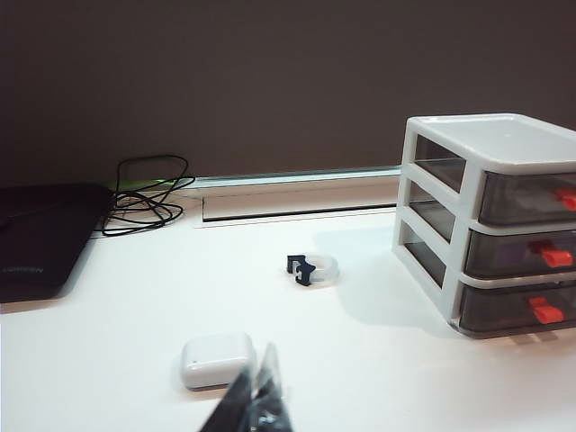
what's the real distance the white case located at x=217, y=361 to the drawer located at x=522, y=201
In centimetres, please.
26 centimetres
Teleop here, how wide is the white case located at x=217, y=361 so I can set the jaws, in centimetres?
6 centimetres
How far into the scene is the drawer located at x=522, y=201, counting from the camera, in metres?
0.31 metres
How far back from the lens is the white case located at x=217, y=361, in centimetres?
31 centimetres
